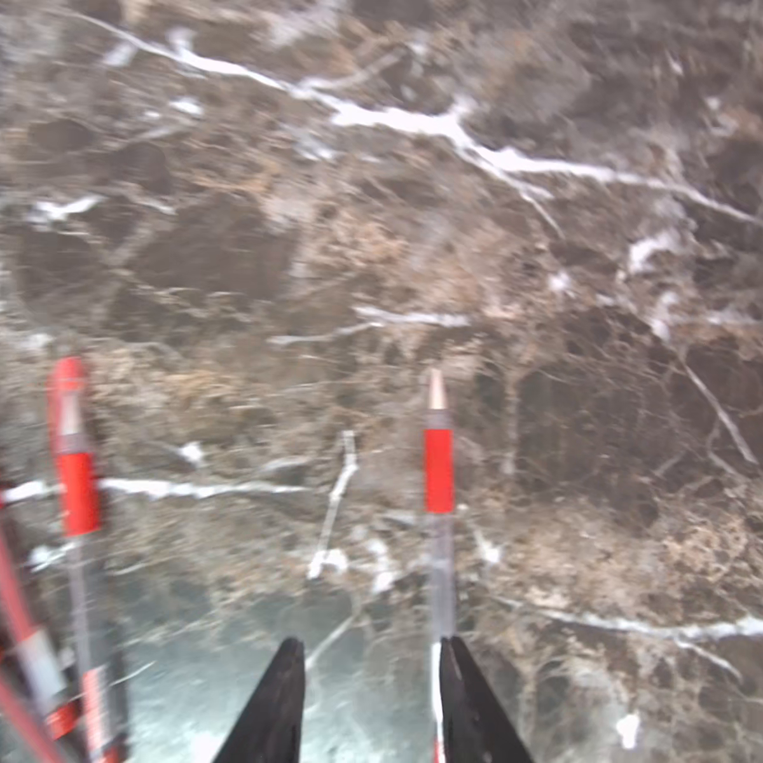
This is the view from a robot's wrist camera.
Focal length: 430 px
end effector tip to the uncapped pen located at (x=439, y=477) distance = 8 cm
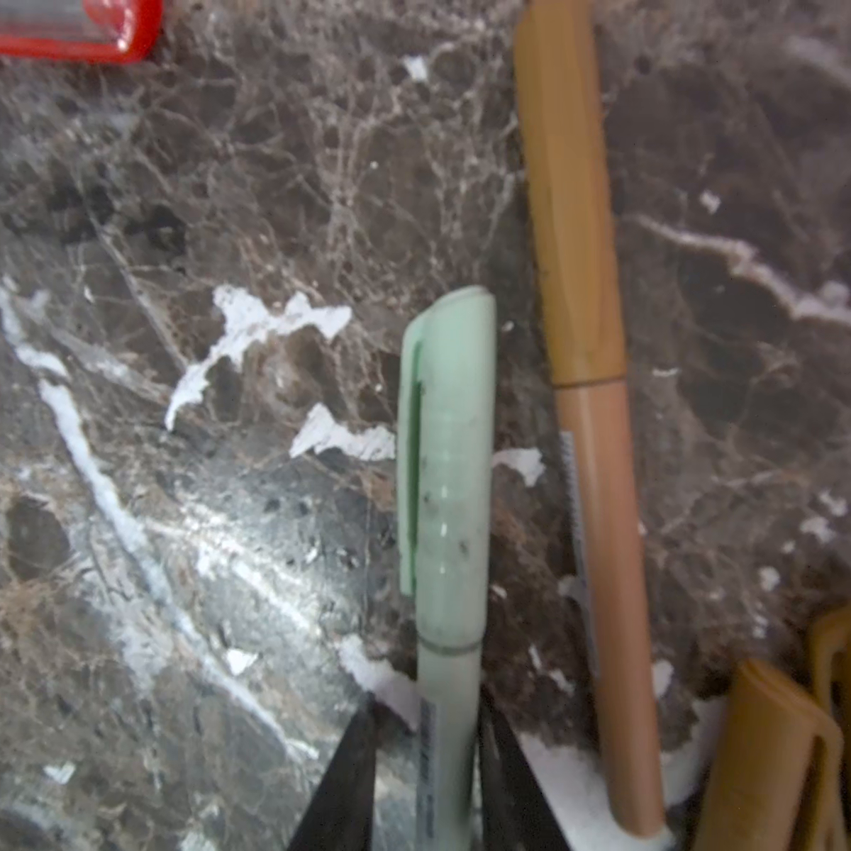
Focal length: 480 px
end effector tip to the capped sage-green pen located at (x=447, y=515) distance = 4 cm
